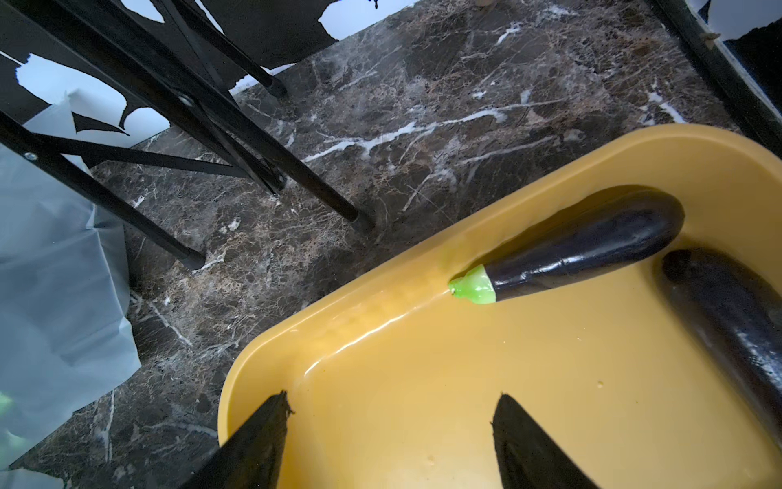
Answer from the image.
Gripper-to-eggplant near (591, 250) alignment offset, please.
Right 0.136m, then up 0.007m.
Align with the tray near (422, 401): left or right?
Right.
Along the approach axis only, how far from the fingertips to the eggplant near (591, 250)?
0.103m.
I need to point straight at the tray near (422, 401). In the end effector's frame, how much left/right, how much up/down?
Right 0.028m, then down 0.111m.
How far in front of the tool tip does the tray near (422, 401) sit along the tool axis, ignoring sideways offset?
0.085m.
